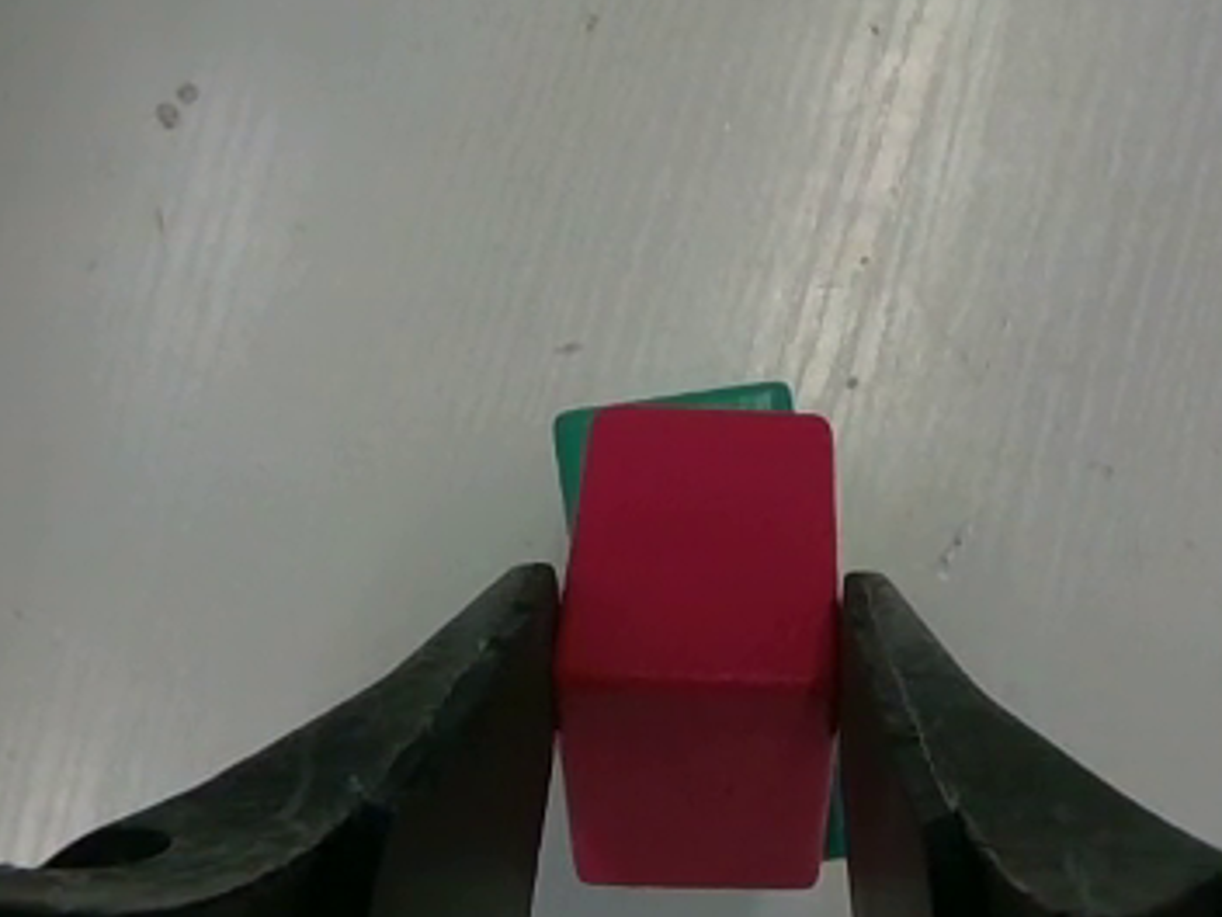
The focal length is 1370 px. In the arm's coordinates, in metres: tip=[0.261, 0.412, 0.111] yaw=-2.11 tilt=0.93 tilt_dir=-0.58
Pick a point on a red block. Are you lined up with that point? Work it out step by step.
Red block: pixel (699, 578)
Going straight down, the gripper lands at: (695, 602)
Error right in the image ≈ -0.001 m
Error up in the image ≈ 0.003 m
Image right, in the arm's axes = (cos(yaw), sin(yaw)) = (cos(-2.11), sin(-2.11)) = (-0.513, -0.858)
Image up, in the arm's axes = (-sin(yaw), cos(yaw)) = (0.858, -0.513)
Move = error right · image right + error up · image up = -0.001 · (-0.513, -0.858) + 0.003 · (0.858, -0.513) = (0.003, -0.001) m
New position = tip + move = (0.261, 0.412) + (0.003, -0.001) = (0.264, 0.411) m
Length of the move = √(0.003² + (-0.001)²) = 0.003 m
Lined up (within 0.02 m)? 0.003 < 0.02, so yes
